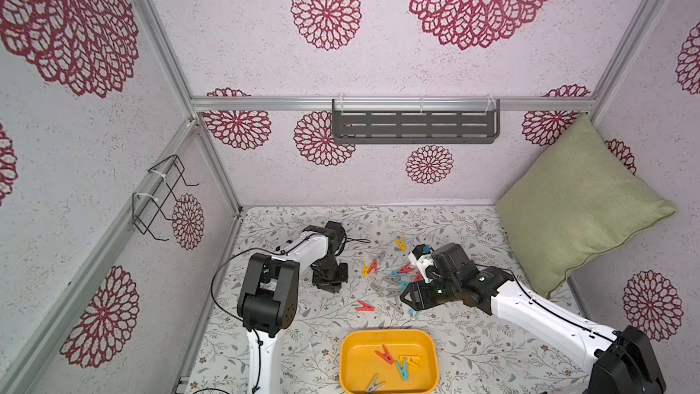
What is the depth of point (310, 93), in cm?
94.3
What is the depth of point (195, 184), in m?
0.911
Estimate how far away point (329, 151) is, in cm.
110.4
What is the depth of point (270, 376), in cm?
62.4
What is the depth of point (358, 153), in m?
1.106
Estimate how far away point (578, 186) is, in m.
0.879
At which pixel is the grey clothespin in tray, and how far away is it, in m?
(374, 387), 0.817 m
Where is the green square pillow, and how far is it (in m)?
(578, 200), 0.873 m
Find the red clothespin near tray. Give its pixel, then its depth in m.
(366, 307), 0.967 m
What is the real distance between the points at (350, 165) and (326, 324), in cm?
55.1
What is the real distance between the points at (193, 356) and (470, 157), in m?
1.070
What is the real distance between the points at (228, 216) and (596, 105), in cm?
130.5
